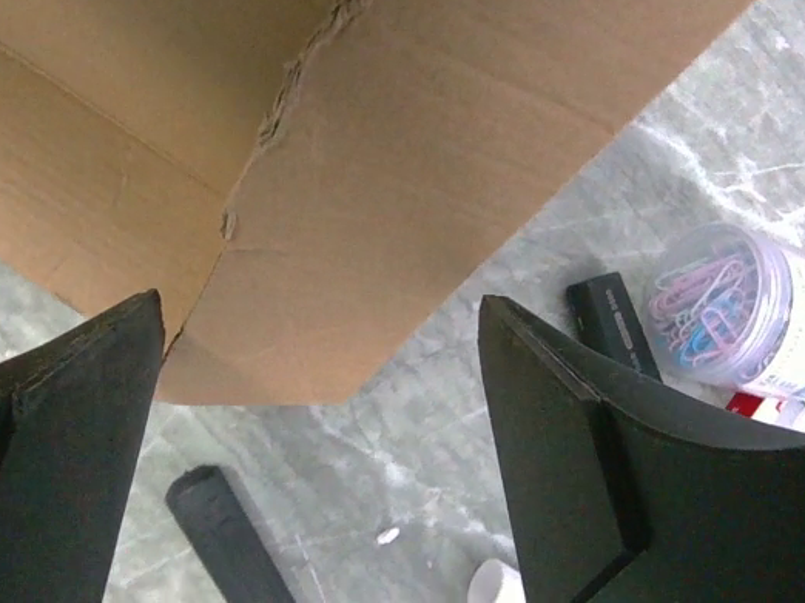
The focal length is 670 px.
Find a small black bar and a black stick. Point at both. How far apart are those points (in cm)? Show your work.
Small black bar: at (611, 321), depth ~ 25.4 cm
Black stick: at (222, 532), depth ~ 20.4 cm
Difference in the image plane ~ 15.0 cm
Depth difference = 25.4 - 20.4 = 5.0 cm
Total distance = sqrt(difference in the image plane**2 + depth difference**2) = sqrt(15.0**2 + 5.0**2) = 15.8 cm
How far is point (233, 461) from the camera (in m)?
0.217
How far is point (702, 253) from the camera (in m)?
0.253
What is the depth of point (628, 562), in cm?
7.2
